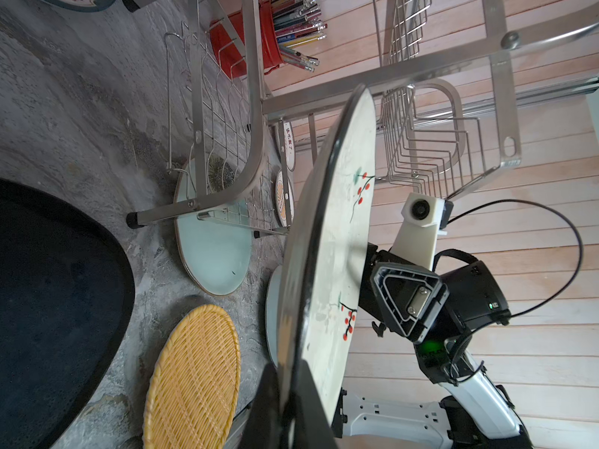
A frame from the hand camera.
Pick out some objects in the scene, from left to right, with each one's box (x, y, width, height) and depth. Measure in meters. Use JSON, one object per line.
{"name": "metal wire basket", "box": [127, 0, 160, 236], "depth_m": 0.217}
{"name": "yellow woven basket", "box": [143, 305, 98, 144], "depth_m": 0.303}
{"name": "metal dish rack", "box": [164, 21, 122, 213], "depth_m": 0.457}
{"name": "light blue plate", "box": [175, 160, 78, 136], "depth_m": 0.380}
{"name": "red utensil holder", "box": [210, 1, 73, 79], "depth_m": 0.459}

